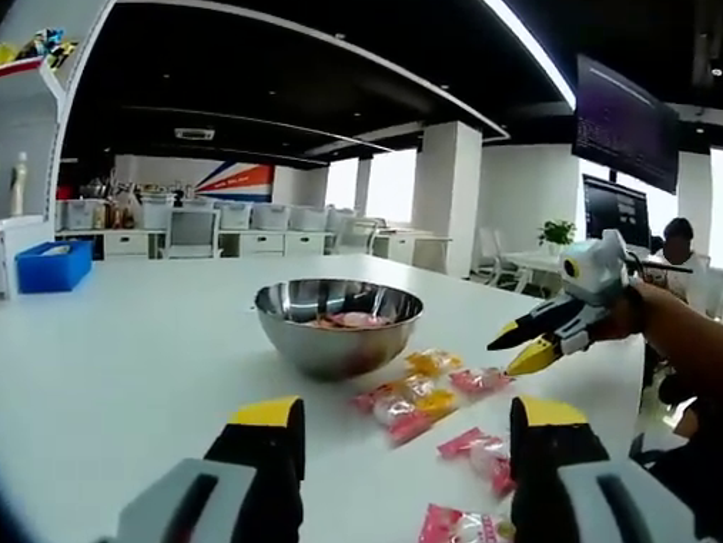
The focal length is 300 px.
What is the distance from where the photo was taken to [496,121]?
4.028 metres

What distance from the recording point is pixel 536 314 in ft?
1.067

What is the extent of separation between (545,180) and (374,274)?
4.429m

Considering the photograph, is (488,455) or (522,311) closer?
(488,455)

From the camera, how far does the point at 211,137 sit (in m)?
5.584

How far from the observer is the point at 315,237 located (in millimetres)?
2717

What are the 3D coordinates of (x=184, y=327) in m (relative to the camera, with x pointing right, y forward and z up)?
(-0.290, 0.423, -0.091)

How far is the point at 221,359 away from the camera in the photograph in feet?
1.144

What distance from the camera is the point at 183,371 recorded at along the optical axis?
0.990 ft

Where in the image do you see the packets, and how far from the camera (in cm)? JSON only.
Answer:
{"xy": [405, 402], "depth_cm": 27.0}

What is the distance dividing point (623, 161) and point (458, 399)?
37.05 inches

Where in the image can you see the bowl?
(338, 324)

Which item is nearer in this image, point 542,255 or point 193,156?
point 542,255

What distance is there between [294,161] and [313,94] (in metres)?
2.891

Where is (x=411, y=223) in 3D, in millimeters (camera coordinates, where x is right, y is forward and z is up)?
(818, 4885, 802)

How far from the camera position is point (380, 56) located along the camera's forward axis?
2623 mm

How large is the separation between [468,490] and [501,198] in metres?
5.212

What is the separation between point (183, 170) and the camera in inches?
245.58

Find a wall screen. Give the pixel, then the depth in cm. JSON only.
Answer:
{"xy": [626, 124], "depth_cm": 60.0}

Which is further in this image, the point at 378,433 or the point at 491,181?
the point at 491,181
